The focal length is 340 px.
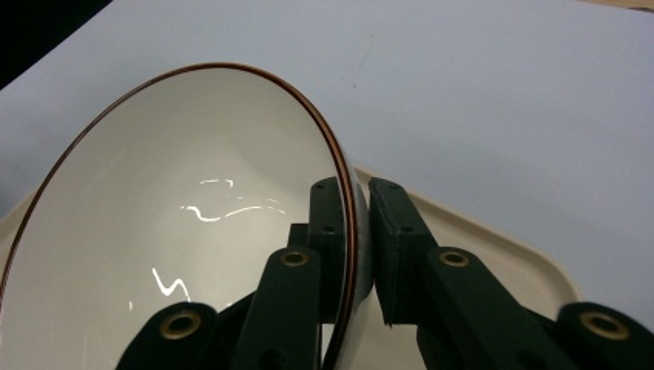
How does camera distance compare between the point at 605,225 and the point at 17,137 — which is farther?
the point at 17,137

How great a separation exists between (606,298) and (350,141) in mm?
178

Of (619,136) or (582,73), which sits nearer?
(619,136)

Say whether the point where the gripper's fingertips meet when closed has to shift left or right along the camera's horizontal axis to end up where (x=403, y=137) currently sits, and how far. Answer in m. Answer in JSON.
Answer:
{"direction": "right", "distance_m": 0.048}

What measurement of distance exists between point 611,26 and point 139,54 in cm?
44.0

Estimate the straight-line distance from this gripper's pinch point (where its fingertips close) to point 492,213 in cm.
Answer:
13.5

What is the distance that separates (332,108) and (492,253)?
15.9 cm

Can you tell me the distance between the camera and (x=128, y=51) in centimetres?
37.3

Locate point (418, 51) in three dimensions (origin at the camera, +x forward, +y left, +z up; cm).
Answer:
(28.5, -7.9, 11.4)

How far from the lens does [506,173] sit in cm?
21.8

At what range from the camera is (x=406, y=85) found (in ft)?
0.885

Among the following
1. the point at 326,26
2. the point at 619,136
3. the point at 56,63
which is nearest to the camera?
the point at 619,136

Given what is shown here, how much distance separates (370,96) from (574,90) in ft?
0.477

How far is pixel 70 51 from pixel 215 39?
195 millimetres

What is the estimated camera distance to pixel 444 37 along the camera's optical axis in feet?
0.942

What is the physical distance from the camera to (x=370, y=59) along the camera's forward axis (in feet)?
0.959

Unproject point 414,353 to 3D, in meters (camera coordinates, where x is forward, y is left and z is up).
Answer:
(0.178, -0.047, -0.091)

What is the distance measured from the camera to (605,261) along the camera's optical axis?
0.183 metres

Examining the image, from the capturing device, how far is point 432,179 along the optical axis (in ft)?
0.743

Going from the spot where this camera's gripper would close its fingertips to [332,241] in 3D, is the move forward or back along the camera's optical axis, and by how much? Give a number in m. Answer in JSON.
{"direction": "back", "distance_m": 0.040}

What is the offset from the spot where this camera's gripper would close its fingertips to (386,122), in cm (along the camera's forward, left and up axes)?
(14.4, -3.7, 5.4)

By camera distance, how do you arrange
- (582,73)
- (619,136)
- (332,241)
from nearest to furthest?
(332,241)
(619,136)
(582,73)

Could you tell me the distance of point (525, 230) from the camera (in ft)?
0.652

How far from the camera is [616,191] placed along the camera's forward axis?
19.9 centimetres

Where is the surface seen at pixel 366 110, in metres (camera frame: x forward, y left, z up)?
(0.266, -0.032, 0.059)

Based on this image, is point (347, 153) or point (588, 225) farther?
point (347, 153)

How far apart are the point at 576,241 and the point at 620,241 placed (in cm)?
2.2
